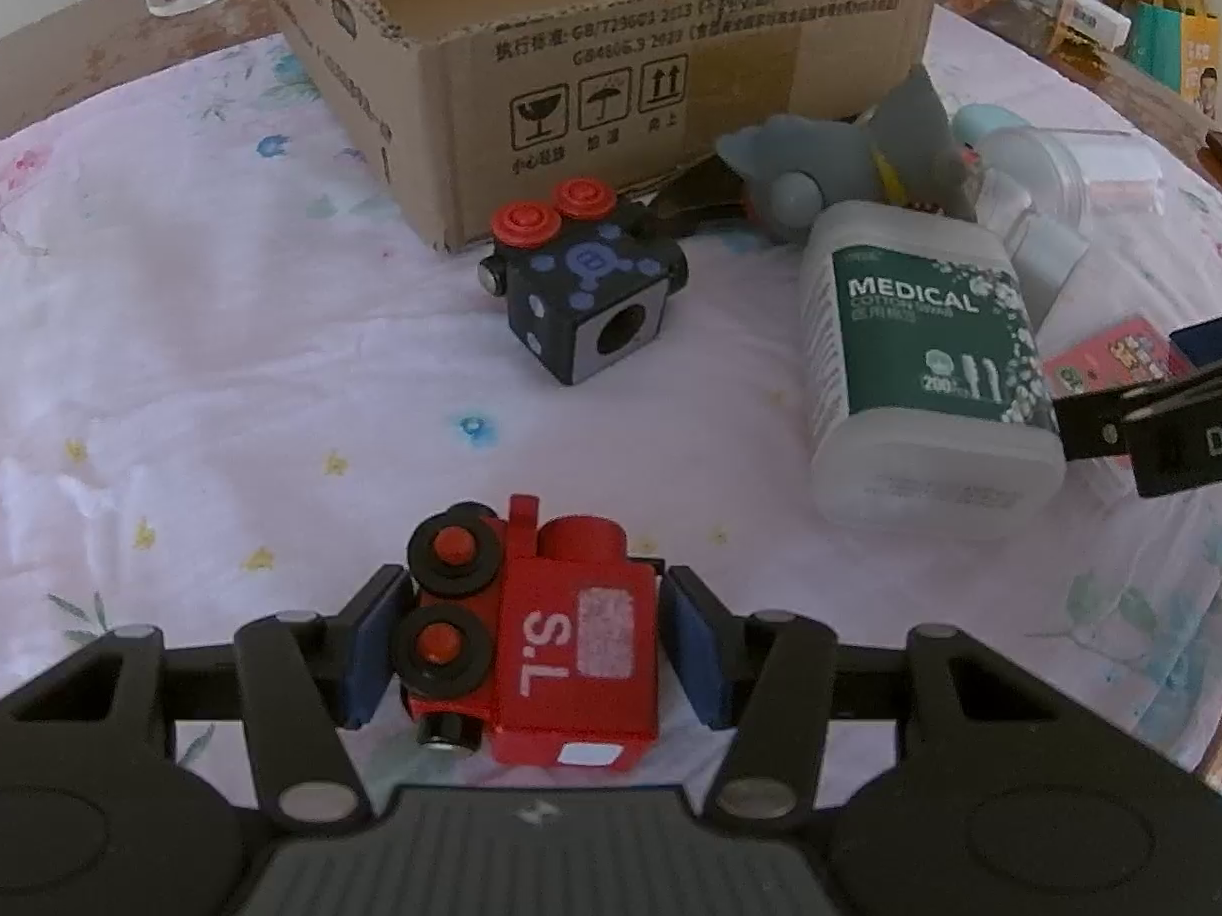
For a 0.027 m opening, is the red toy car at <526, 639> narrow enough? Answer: no
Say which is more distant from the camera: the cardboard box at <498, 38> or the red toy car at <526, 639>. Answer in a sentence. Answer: Seen from the camera, of the cardboard box at <498, 38> and the red toy car at <526, 639> the further one is the cardboard box.
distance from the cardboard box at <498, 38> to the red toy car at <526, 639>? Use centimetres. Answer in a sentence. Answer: The red toy car at <526, 639> lies at a distance from the cardboard box at <498, 38> of about 15.2 cm.
